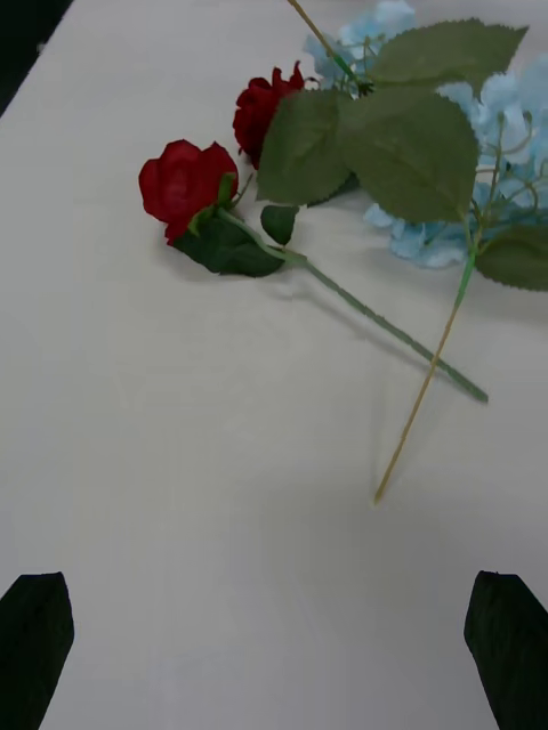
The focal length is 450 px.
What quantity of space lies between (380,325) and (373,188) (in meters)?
0.10

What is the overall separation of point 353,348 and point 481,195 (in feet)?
0.45

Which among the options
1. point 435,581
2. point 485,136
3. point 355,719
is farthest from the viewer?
point 485,136

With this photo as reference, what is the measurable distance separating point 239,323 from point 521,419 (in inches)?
8.28

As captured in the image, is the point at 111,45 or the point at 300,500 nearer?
the point at 300,500

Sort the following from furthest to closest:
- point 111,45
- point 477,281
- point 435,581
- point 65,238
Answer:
point 111,45
point 65,238
point 477,281
point 435,581

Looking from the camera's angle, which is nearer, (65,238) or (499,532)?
(499,532)

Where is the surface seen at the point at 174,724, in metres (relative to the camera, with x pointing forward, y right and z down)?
(0.233, -0.051, 0.190)

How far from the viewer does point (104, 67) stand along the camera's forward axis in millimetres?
542

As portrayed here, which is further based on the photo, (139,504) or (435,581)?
(139,504)

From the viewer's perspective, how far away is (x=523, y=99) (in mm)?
283

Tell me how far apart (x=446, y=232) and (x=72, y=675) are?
0.39 metres

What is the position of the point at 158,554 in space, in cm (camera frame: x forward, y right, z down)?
(27.4, -7.0, 11.7)

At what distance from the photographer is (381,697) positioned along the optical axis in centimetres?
23.2

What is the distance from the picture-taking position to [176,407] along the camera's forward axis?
12.58 inches

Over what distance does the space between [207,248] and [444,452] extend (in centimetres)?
23.6

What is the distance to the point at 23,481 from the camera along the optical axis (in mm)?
302

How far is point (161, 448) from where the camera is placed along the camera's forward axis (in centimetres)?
30.6

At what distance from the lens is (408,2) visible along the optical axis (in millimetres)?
561

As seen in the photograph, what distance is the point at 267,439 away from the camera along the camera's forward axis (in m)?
0.30

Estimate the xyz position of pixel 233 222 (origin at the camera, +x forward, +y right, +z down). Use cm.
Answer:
(35.7, -3.0, -11.4)

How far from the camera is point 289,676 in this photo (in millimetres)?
239

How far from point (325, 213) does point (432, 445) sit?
8.76 inches
